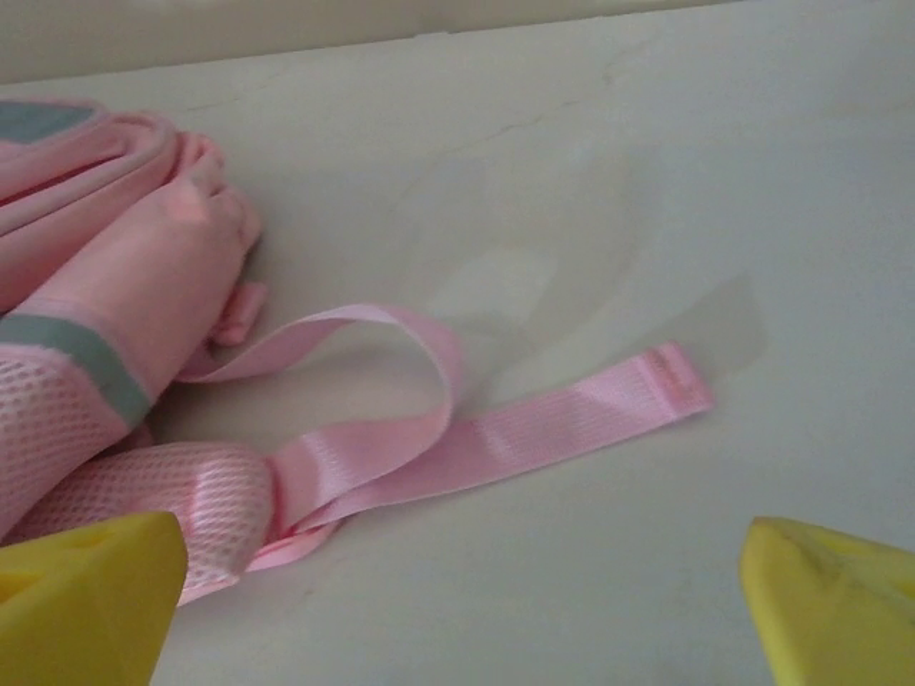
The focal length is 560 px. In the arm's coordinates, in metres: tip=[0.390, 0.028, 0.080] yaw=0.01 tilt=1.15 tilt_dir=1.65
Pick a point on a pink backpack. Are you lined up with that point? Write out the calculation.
Pink backpack: pixel (129, 236)
Going straight down, the gripper lands at: (498, 633)
Gap right in the picture ~ -0.108 m
Gap up in the picture ~ 0.103 m
Picture right, in the arm's axes = (cos(yaw), sin(yaw)) = (cos(0.01), sin(0.01)) = (1.000, 0.010)
Picture up, in the arm's axes = (-sin(yaw), cos(yaw)) = (-0.010, 1.000)
Move = gap right * picture right + gap up * picture up = -0.108 * (1.000, 0.010) + 0.103 * (-0.010, 1.000) = (-0.109, 0.102) m
New position = tip + move = (0.390, 0.028) + (-0.109, 0.102) = (0.281, 0.130) m
Distance to move = sqrt((-0.109)**2 + 0.102**2) = 0.149 m
Lined up (within 0.02 m)? 0.149 >= 0.02, so no
